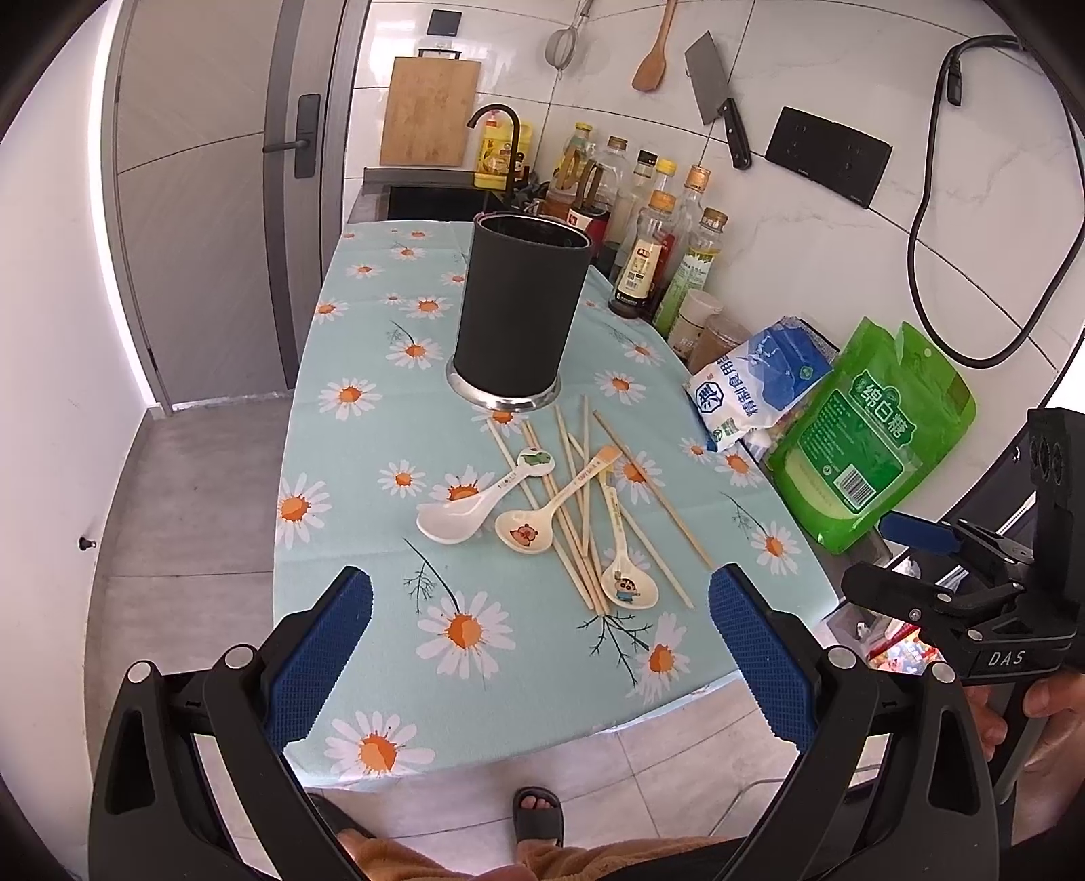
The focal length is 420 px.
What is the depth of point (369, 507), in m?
0.295
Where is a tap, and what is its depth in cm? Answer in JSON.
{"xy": [510, 179], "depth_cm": 102.0}
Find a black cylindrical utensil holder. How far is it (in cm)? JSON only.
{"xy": [529, 264], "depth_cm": 30.3}
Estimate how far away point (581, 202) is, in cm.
67.2
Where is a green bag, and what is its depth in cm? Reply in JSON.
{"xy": [890, 408], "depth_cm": 29.8}
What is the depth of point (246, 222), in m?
0.943
